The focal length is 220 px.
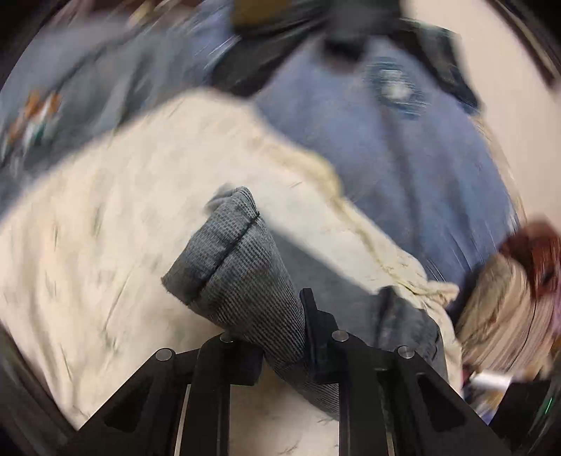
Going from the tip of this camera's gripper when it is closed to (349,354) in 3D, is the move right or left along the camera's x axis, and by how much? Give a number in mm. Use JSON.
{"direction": "right", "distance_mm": 24}

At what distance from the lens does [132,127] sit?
0.907ft

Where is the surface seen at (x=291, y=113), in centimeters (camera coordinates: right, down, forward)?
(2.1, -27.4, 43.8)

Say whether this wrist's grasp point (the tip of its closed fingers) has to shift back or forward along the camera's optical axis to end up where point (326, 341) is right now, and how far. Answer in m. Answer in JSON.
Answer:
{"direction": "back", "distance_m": 0.051}

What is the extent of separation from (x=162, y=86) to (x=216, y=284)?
47.6 cm

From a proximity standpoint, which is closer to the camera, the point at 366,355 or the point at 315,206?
the point at 366,355

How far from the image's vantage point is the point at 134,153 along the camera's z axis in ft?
0.817

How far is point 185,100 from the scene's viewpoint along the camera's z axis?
1.254ft

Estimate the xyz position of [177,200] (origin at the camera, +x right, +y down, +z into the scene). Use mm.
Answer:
(-133, -45, 255)

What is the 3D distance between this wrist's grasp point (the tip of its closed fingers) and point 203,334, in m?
0.105

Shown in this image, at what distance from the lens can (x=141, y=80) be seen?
281 mm

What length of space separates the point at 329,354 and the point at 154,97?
485mm

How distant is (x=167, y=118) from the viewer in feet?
1.096

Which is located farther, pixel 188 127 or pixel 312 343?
pixel 188 127

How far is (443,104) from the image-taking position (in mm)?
396

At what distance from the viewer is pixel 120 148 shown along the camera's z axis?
0.237 meters

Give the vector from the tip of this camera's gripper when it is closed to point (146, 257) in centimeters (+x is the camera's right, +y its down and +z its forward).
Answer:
(-13.6, -1.3, 5.9)

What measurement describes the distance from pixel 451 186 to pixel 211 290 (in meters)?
0.623

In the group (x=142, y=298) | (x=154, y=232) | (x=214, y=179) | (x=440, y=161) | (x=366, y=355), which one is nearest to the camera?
(x=366, y=355)

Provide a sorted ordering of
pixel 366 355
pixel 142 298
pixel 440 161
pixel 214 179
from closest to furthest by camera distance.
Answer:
1. pixel 366 355
2. pixel 142 298
3. pixel 214 179
4. pixel 440 161

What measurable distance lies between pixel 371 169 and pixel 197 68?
1.607 feet

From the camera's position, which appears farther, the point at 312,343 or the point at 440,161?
the point at 440,161

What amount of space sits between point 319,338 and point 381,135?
0.497 m

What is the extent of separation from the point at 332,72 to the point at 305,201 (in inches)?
12.82

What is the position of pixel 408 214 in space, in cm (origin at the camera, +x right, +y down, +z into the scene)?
(31.2, -5.3, 47.4)

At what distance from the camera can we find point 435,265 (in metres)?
0.501

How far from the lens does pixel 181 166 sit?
29.5cm
